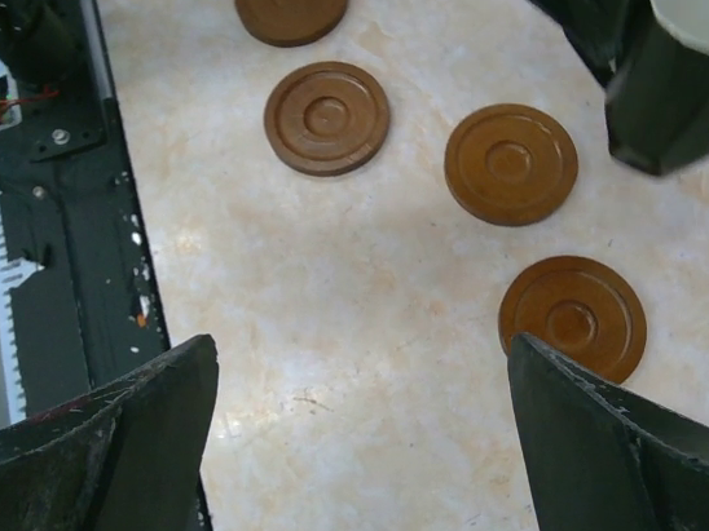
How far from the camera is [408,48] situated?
1.687ft

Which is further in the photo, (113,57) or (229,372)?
(113,57)

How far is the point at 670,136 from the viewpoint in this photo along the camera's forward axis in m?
0.30

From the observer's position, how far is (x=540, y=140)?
0.46 m

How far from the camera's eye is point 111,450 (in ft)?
0.29

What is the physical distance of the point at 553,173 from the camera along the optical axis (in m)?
0.45

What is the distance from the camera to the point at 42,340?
0.46 m

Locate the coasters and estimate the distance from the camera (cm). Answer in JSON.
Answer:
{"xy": [510, 164], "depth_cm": 46.3}

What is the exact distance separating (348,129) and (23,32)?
10.83 inches

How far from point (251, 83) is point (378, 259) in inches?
8.18

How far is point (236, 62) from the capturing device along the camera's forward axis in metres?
0.53

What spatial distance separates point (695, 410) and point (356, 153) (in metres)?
0.33

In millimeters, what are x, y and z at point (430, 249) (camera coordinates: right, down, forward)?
(62, -13, 454)

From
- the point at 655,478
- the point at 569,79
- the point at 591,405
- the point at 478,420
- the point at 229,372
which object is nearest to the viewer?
the point at 655,478

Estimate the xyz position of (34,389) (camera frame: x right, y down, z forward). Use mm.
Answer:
(-250, 97, 443)

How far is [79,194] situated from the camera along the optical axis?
0.50 m

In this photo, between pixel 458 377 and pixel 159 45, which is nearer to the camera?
pixel 458 377

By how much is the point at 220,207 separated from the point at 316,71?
0.489ft
